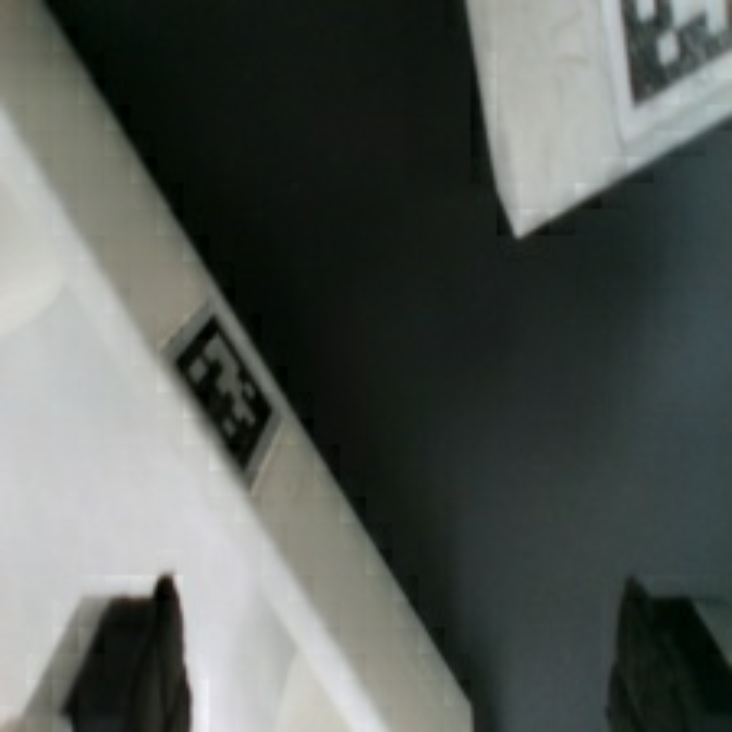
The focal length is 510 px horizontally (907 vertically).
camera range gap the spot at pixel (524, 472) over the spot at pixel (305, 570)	2.0 centimeters
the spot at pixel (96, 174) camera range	11.1 centimeters
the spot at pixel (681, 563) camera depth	13.2 centimeters
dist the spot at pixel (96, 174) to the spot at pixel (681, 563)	14.9 centimeters
